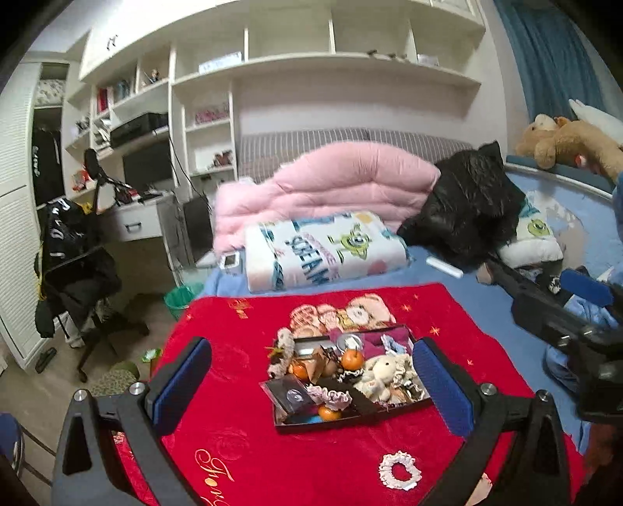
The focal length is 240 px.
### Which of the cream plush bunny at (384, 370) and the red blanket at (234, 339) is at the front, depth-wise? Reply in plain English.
The cream plush bunny, by the look of it.

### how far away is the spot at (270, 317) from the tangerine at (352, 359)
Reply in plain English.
I get 31.7 cm.

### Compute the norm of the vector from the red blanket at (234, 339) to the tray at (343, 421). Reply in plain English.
About 34.7 cm, straight-line.

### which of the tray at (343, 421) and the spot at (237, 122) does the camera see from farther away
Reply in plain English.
The spot at (237, 122), by depth.

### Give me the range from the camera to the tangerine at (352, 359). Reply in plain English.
Depth: 38.8 cm.

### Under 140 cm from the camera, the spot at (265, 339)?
Yes

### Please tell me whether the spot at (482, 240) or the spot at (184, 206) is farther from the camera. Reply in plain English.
The spot at (184, 206), it's more distant.

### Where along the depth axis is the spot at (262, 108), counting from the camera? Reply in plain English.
About 122.8 cm from the camera.

